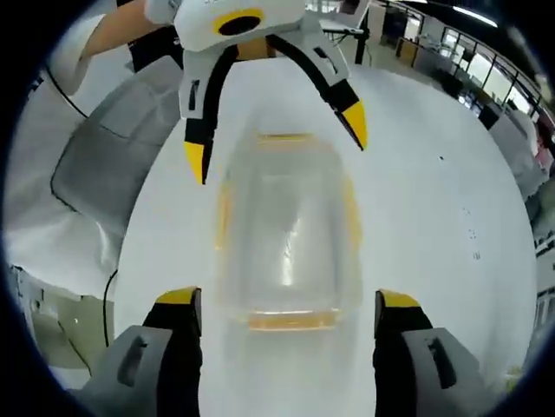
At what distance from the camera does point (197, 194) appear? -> 24.5 centimetres
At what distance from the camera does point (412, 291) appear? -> 17.3 centimetres
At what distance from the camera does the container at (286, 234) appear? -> 21.4 centimetres
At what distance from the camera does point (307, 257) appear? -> 20.2 centimetres
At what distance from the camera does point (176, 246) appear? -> 21.1 centimetres
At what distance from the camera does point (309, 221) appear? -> 22.0 centimetres
